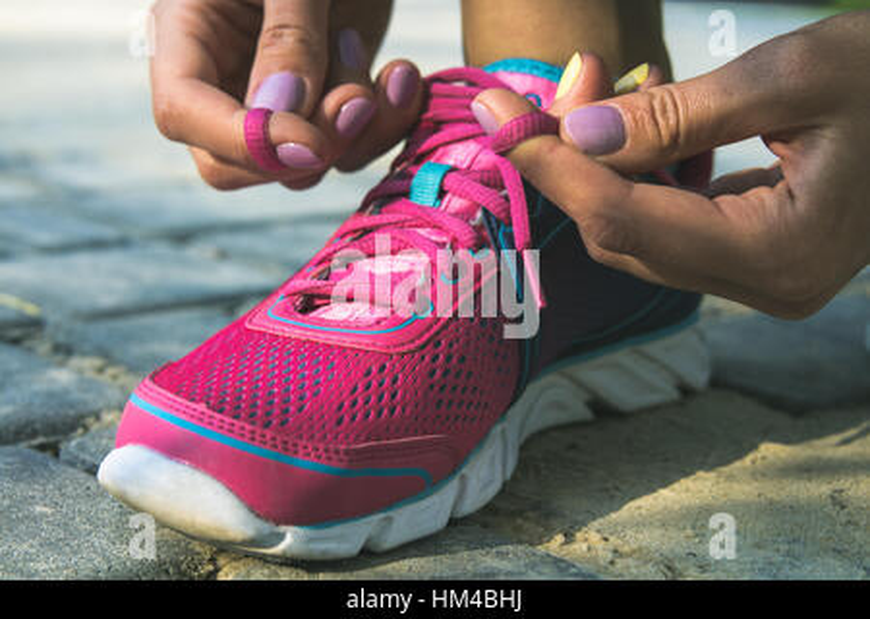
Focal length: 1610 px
**Question:** I'd like to know the width of the pink sneaker.
**Answer:** around 102 millimeters

